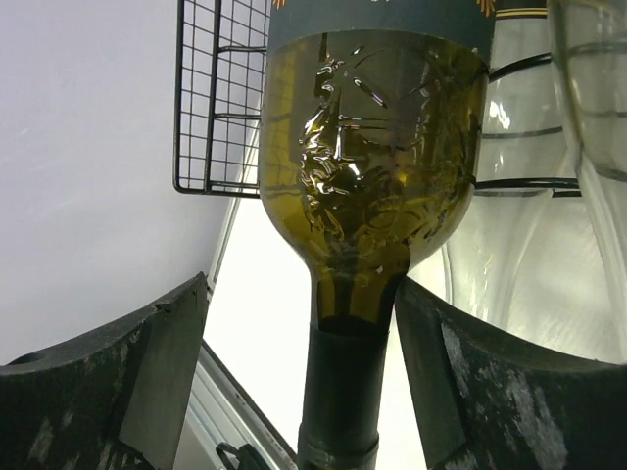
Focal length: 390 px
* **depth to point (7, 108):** 29.9 cm.
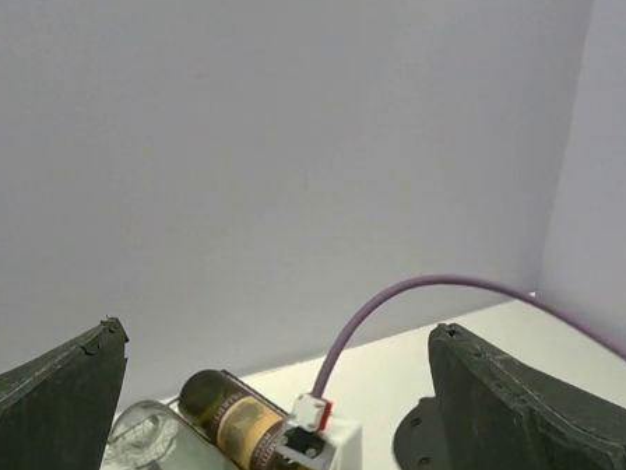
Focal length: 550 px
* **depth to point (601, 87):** 96.9 cm.
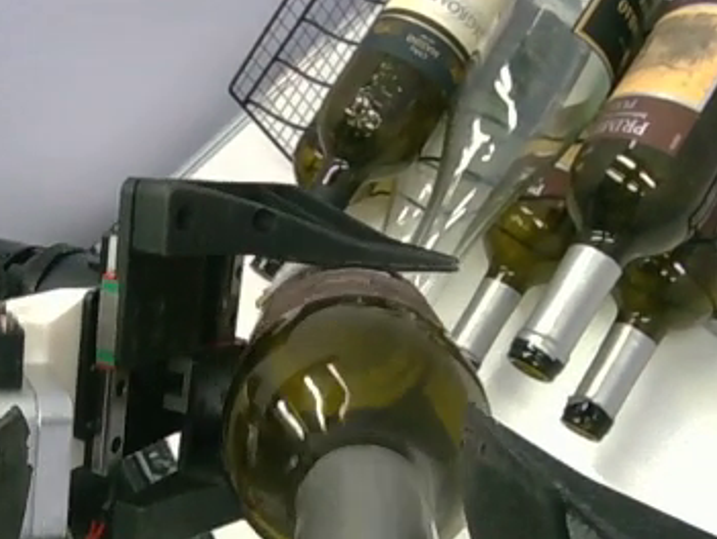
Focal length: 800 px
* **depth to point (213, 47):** 80.6 cm.
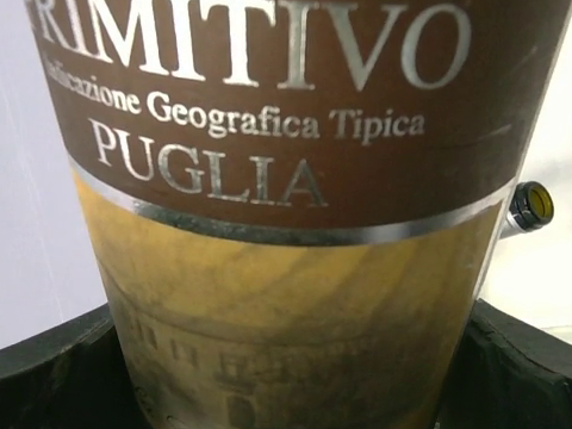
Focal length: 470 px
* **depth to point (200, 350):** 7.4 cm.
